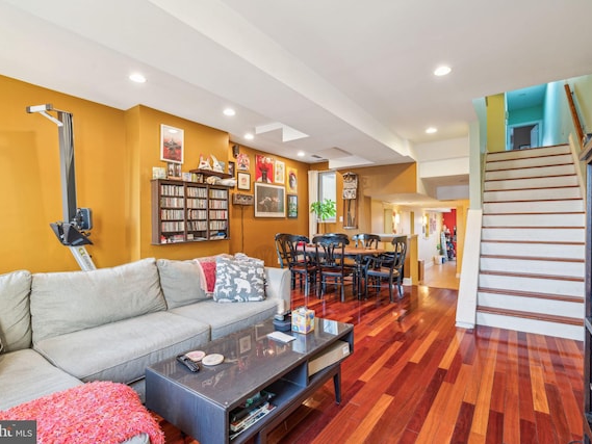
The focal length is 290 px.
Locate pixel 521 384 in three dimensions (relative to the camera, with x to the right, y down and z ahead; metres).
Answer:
(1.63, 1.17, 2.11)

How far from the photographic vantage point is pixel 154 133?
12.5 feet

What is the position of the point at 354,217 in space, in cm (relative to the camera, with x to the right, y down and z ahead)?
(124, -9, 620)

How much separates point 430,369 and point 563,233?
2.82 metres

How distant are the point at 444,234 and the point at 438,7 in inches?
429

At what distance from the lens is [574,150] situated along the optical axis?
14.8ft

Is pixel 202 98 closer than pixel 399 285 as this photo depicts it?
Yes

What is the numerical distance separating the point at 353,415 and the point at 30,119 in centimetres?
410

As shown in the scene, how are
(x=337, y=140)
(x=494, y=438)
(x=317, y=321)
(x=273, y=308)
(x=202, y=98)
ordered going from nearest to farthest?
(x=494, y=438), (x=317, y=321), (x=273, y=308), (x=202, y=98), (x=337, y=140)

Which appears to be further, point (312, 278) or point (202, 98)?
point (312, 278)

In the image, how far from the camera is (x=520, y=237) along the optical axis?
3.86 m

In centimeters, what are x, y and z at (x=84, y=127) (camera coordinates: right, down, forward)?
(-253, -113, 352)

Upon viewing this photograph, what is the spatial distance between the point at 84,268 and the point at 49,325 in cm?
133

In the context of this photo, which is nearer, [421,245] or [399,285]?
[399,285]

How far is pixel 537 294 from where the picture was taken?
322 centimetres

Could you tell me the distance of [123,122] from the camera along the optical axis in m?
3.87

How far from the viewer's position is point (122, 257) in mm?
3837

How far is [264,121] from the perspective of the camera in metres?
4.25

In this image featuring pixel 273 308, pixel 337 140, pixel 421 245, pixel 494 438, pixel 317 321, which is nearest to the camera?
pixel 494 438

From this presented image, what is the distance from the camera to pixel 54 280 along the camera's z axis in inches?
80.3

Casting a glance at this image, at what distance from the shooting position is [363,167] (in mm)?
6055

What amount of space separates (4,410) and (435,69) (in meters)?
3.66

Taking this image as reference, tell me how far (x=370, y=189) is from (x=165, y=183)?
388cm
